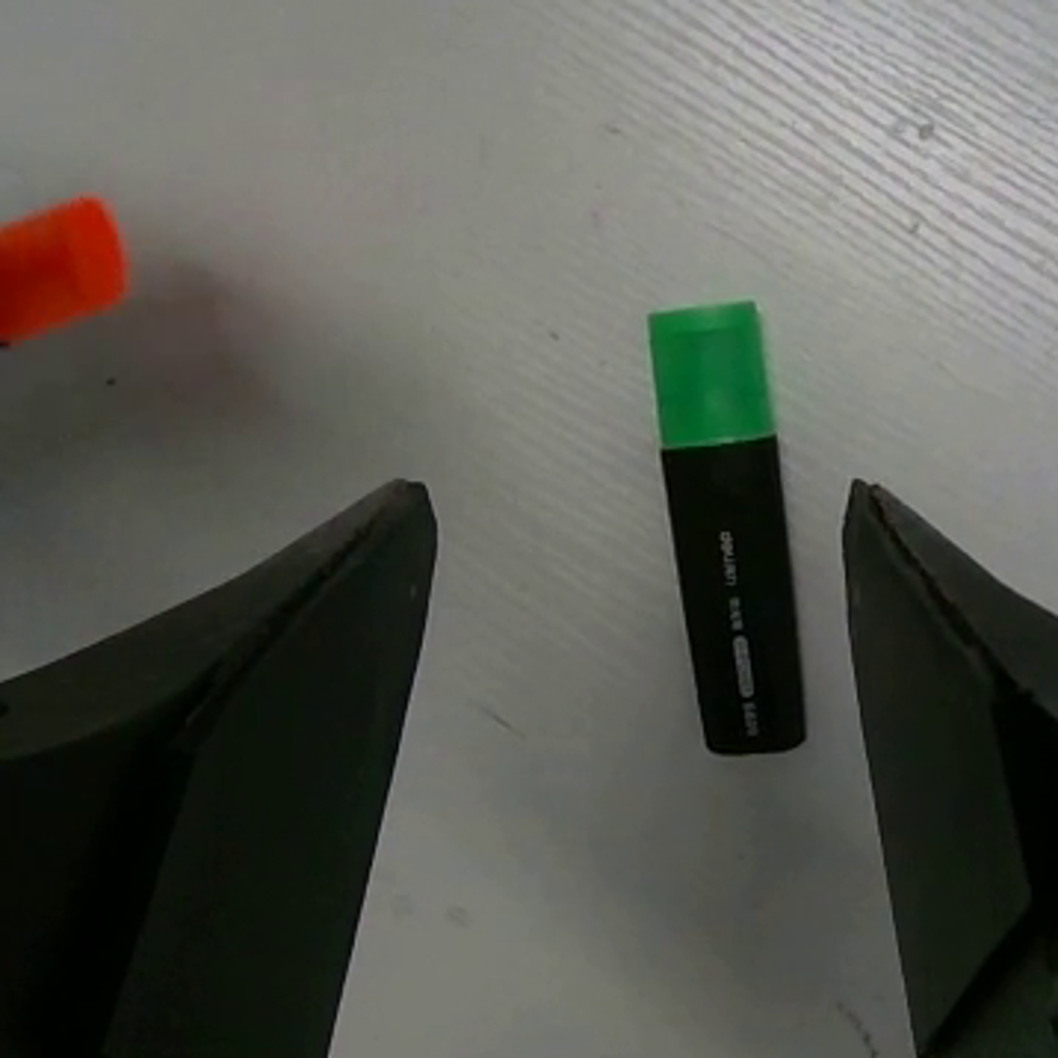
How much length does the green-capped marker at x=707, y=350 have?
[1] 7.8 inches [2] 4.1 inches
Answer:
2
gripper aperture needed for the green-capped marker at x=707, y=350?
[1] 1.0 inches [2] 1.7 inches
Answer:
1
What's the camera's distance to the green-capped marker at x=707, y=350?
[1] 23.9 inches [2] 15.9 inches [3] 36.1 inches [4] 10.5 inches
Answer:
4
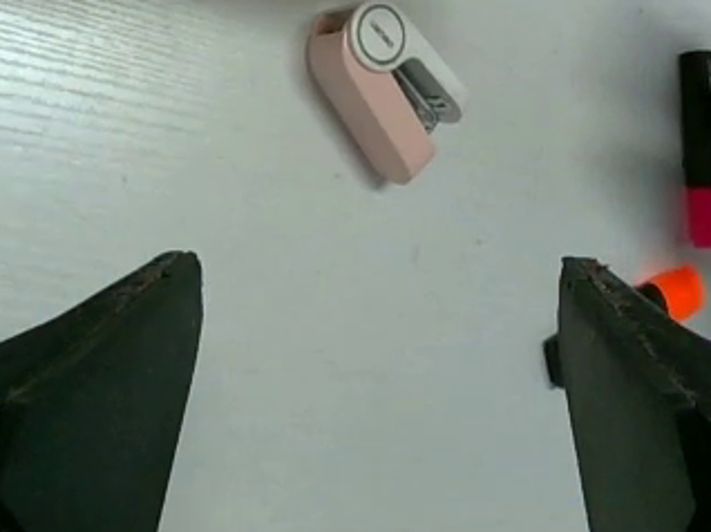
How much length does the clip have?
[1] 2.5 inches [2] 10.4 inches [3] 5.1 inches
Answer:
1
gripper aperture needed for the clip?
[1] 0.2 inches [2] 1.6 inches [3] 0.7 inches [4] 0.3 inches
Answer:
2
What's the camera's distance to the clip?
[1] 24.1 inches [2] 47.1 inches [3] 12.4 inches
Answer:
3
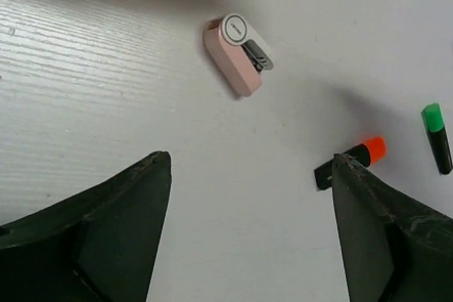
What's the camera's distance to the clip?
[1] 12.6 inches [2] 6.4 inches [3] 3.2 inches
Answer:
1
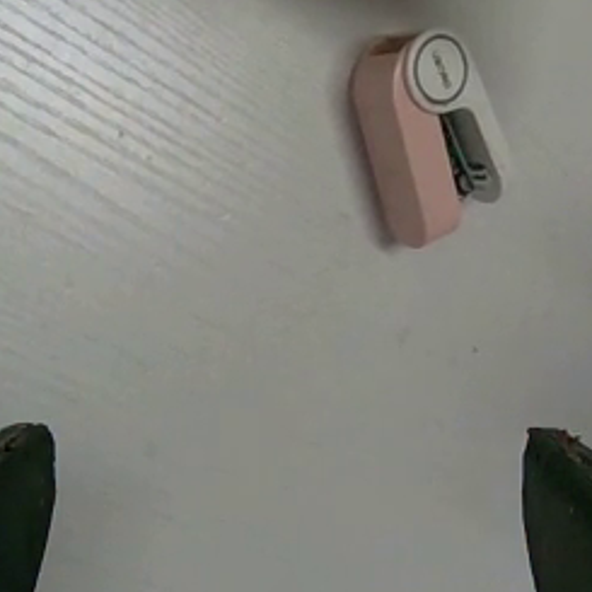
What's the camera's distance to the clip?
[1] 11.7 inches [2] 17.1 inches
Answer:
1
